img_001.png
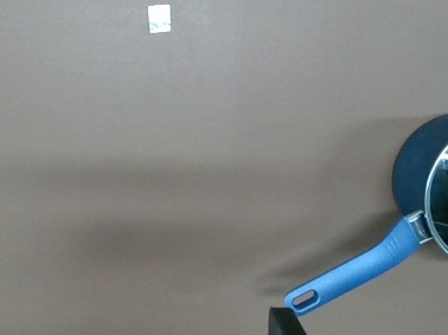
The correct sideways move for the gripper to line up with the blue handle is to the right.
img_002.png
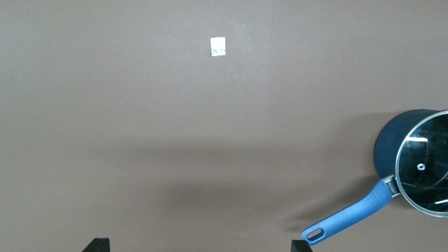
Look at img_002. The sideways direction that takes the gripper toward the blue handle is right.
